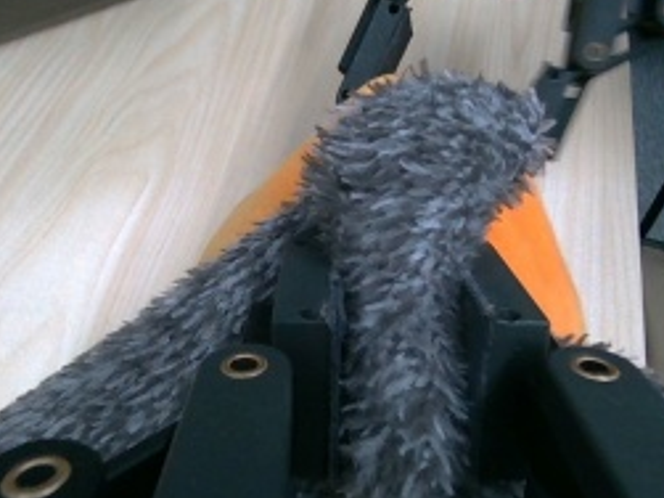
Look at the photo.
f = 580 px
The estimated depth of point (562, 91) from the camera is 15.4 cm.
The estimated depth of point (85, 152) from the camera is 26.5 cm.
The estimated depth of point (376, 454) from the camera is 7.4 cm.
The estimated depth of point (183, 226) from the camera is 25.1 cm.
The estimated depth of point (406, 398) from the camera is 7.5 cm.
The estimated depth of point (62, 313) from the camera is 22.7 cm.
